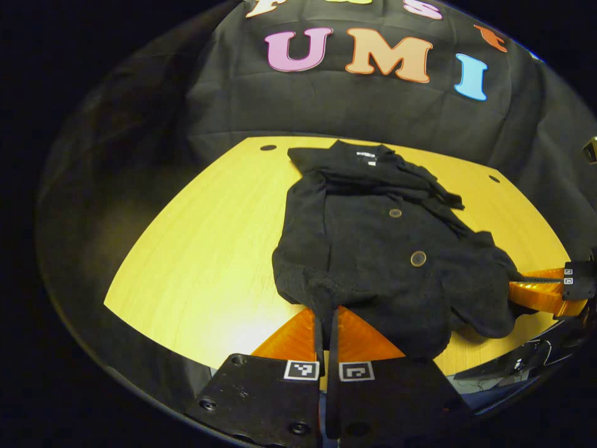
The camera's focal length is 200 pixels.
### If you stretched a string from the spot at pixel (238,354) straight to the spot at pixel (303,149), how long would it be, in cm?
About 42.9 centimetres, straight-line.

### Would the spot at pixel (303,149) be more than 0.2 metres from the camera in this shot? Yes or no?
Yes

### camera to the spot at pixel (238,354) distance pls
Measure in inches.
It's about 2.8 inches away.

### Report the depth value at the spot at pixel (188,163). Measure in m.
0.834 metres, roughly.

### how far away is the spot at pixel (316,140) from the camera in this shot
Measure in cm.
Roughly 61.7 centimetres.

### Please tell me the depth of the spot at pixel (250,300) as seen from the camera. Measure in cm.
I'd estimate 20.8 centimetres.

